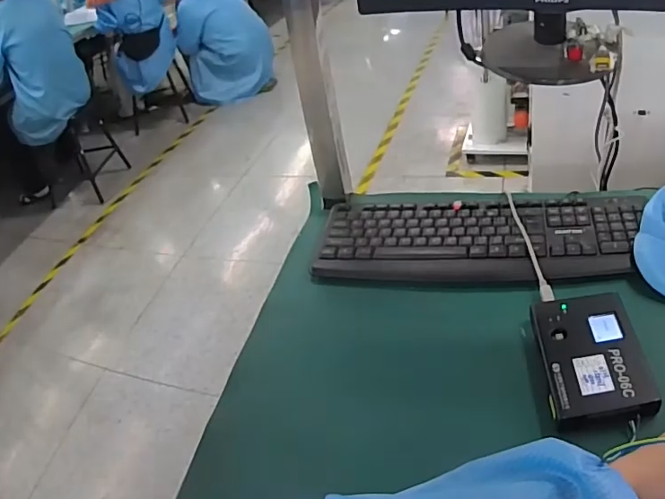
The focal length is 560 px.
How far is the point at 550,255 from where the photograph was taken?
0.618 metres

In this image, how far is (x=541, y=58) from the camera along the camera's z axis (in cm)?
54.5

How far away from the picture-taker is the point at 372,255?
2.278 feet

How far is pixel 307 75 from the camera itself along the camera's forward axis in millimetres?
723

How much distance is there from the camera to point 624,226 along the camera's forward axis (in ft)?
2.029

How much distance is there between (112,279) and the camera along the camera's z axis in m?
1.983

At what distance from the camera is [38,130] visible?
225.2 cm

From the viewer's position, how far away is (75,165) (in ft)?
9.154
